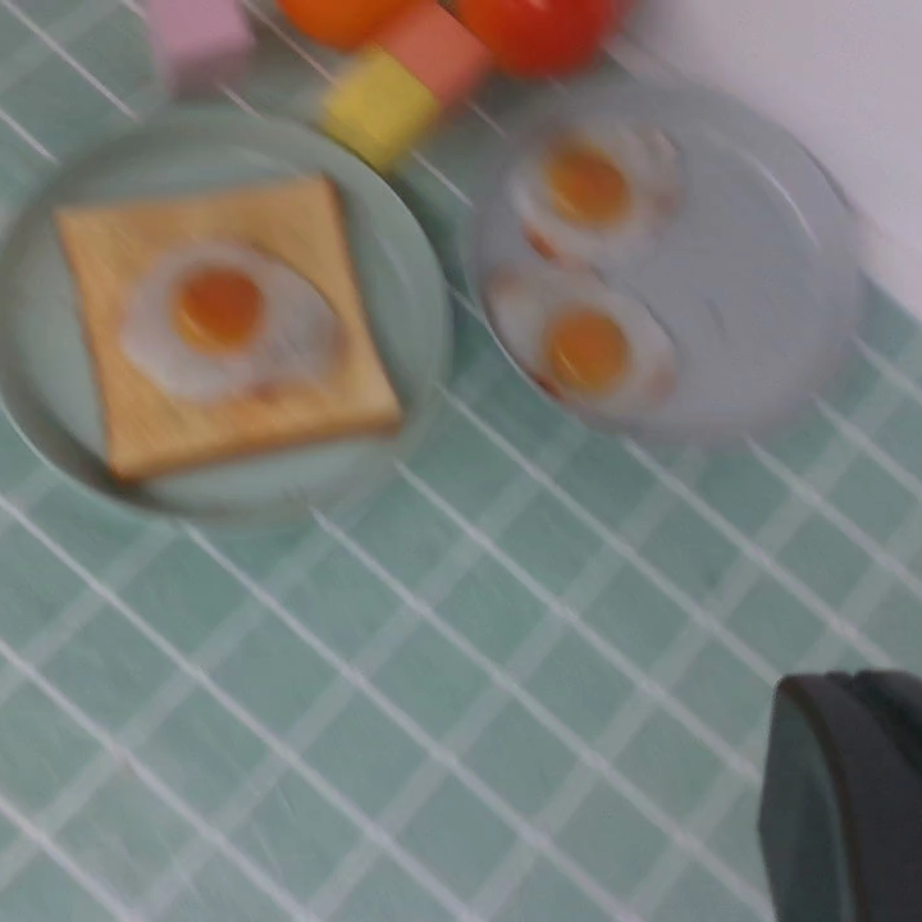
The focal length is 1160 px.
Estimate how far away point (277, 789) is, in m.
0.443
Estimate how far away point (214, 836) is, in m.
0.434
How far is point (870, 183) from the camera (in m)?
0.549
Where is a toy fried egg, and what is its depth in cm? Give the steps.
Position in the image: (228, 322)
Edge pixels: (120, 340), (322, 298)
Span in the image = sqrt((322 - 120)^2 + (340 - 298)^2) = 206 px
True span: about 8.3 cm
Depth = focal length * true span / span in the image = 1160 * 8.3 / 206 = 46.7 cm
